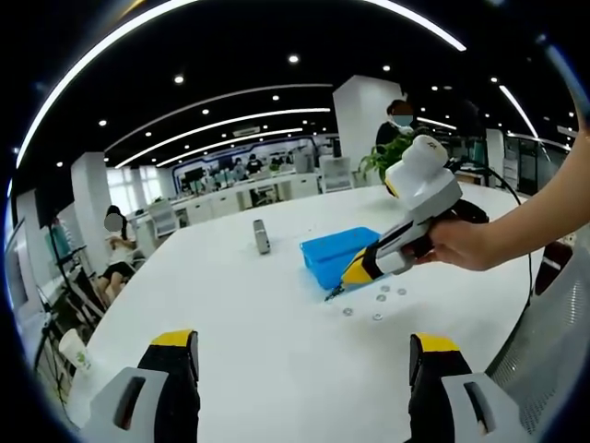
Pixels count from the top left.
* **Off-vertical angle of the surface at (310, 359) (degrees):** 90
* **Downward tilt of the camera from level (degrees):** 17
